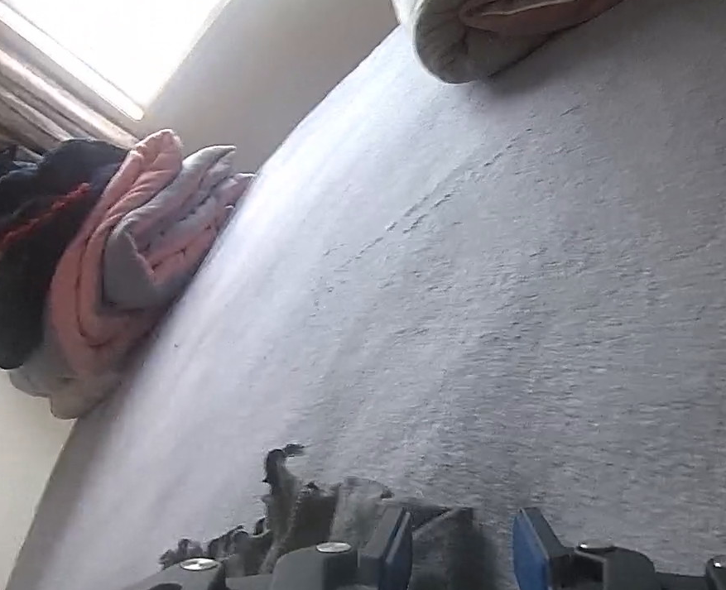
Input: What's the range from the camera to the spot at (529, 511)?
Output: Maybe 11.8 cm.
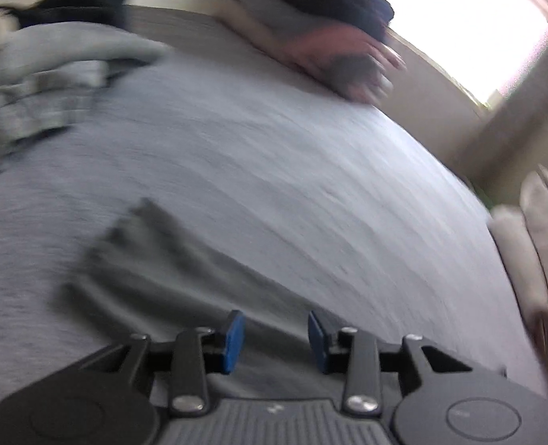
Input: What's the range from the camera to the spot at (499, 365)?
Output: Maybe 32.8 cm.
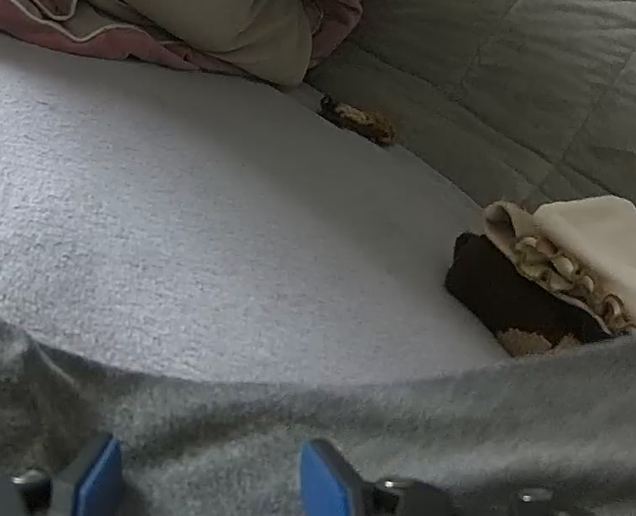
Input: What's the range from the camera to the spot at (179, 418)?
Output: Maybe 16.4 cm.
